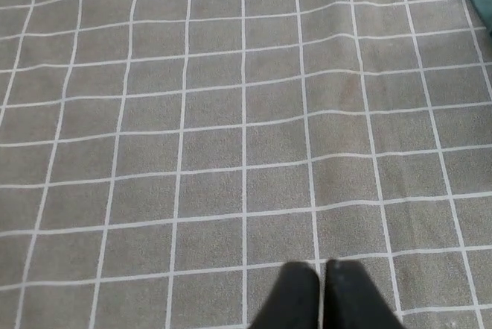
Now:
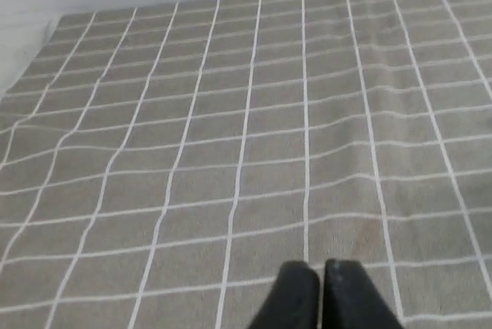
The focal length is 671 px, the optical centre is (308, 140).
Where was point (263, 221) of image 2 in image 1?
[268, 72]
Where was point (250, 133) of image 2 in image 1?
out of view
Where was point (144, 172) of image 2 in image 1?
[163, 22]
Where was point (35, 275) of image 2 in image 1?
[94, 112]
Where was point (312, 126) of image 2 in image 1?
out of view
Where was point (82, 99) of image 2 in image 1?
out of view
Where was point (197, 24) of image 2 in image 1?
out of view
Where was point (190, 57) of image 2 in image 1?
out of view
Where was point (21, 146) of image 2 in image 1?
out of view
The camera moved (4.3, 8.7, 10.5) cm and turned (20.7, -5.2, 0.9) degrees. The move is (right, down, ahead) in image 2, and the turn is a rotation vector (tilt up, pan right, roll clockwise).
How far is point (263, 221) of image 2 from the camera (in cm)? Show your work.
In image 1: (268, 72)
Lens distortion: small
With the camera's turn undone = (268, 72) rotated by (-20.7, 5.2, -0.9) degrees = (330, 319)
Shift in y = 319 - 221 = 98 px
Pixels from centre = 319 - 140 = 179 px
Depth = (focal length × move down - pixels from centre × move ahead) / shift = (671 × 8.7 - 179 × 10.5) / 98 = (5837.7 - 1879.5) / 98 = 3958.2 / 98 = 40.4 cm
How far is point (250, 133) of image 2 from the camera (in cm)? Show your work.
In image 1: out of view, so can't triangulate
Depth by eye ≈ 49.0 cm
